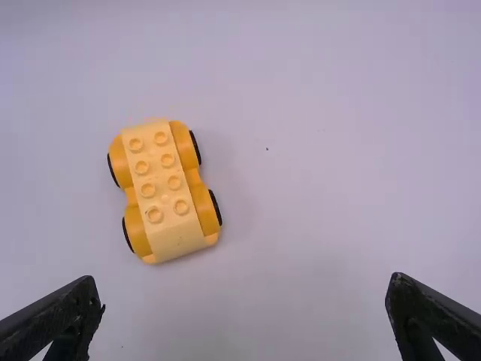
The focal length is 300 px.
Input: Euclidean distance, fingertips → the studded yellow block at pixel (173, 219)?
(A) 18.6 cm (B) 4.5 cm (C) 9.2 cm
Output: C
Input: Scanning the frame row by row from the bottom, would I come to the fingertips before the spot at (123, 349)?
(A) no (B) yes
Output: A
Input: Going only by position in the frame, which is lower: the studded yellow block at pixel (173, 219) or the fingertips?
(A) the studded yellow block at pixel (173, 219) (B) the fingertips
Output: B
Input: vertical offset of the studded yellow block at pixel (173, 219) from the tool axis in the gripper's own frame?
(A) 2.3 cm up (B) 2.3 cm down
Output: B
